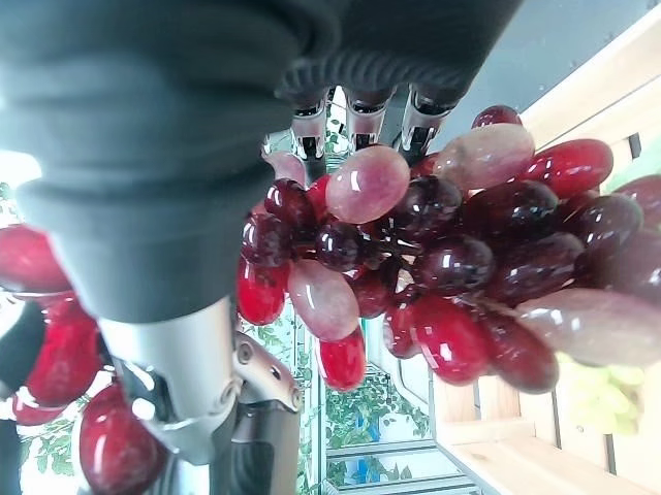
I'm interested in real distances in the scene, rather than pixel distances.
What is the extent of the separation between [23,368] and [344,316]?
100 millimetres

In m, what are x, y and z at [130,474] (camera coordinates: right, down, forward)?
(-0.054, 0.062, 0.096)

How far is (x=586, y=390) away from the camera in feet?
1.06

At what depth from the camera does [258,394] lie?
11.1cm

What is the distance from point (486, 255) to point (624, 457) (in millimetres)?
368

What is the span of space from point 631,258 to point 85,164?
12.8cm

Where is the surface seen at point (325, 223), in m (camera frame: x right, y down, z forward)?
(0.004, -0.014, 0.108)

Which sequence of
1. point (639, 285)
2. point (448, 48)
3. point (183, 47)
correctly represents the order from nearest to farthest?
point (183, 47) < point (448, 48) < point (639, 285)

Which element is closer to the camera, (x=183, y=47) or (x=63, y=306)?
(x=183, y=47)

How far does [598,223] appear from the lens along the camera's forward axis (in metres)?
0.10

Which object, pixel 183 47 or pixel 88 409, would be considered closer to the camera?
pixel 183 47

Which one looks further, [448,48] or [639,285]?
[639,285]

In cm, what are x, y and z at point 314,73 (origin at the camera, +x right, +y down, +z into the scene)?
(0.0, -4.0, 6.8)

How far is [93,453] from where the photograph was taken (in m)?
0.10

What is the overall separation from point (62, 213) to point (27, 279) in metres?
0.07

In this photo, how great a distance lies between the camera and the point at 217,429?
0.07 metres

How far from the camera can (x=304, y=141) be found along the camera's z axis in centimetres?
14.8

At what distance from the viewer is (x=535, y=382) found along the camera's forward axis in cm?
10.1

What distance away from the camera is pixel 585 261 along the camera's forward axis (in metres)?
0.10

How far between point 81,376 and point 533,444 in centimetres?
47.5

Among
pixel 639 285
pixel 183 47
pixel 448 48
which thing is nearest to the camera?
pixel 183 47

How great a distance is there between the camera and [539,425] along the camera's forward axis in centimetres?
40.8
